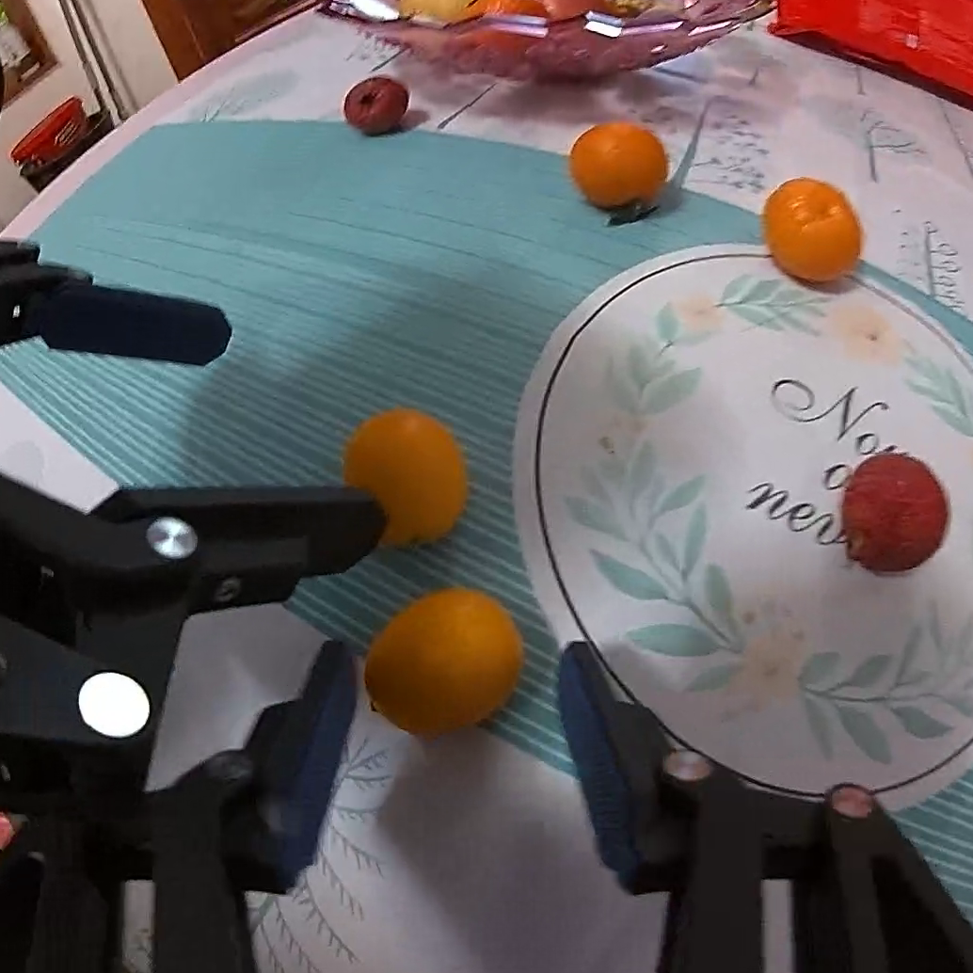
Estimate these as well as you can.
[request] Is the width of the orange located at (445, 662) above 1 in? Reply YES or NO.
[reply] YES
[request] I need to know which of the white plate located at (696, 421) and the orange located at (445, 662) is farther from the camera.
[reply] white plate
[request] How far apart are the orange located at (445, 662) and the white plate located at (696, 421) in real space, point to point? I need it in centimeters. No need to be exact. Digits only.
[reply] 11
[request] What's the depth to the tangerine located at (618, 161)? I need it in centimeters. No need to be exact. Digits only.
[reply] 18
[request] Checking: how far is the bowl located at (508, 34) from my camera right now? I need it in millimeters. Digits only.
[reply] 191
